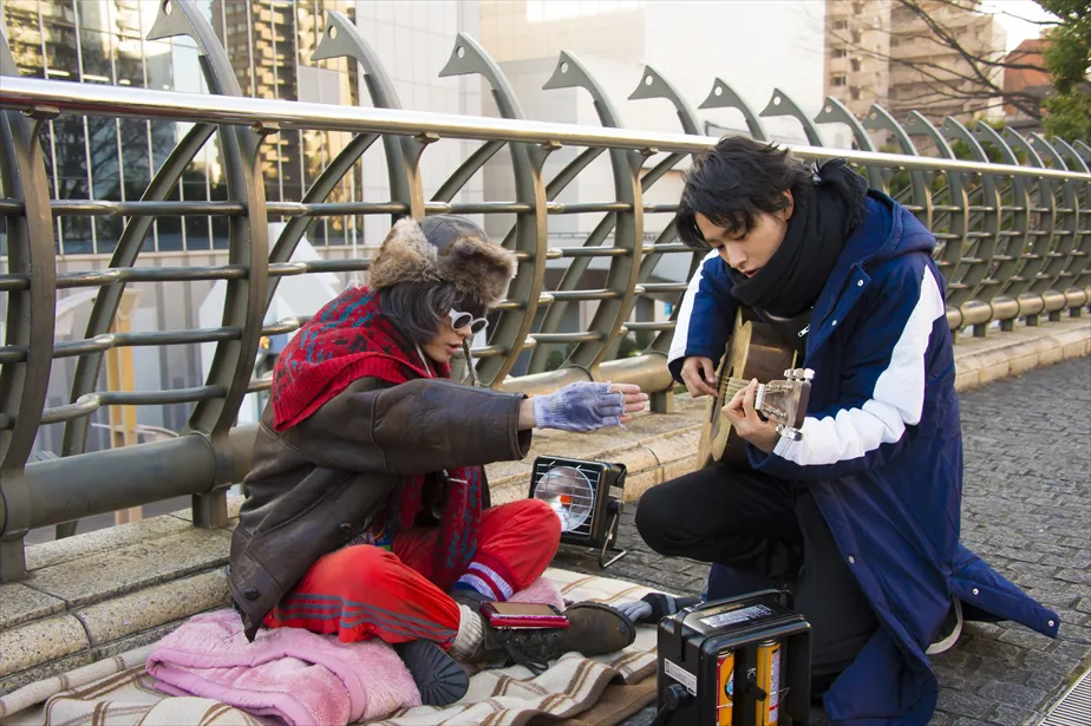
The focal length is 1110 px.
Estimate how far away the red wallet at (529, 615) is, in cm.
305.5
